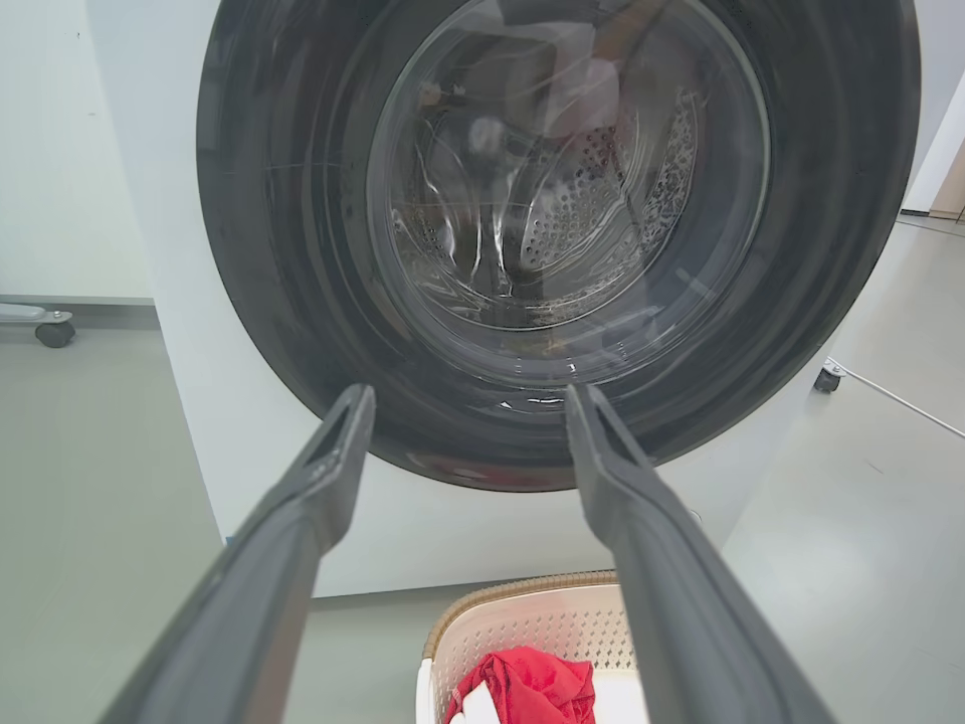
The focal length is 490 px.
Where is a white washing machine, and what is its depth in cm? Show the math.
Pixel: (494, 199)
Edges: (156, 297), (853, 297)
Span in pixels = 853 - 156 = 697 px
True span ≈ 55.4 cm
Depth = focal length * true span / span in pixels = 490 * 55.4 / 697 = 38.9 cm
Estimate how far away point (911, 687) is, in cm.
58.6
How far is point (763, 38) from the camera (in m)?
0.295
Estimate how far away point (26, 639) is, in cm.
50.1
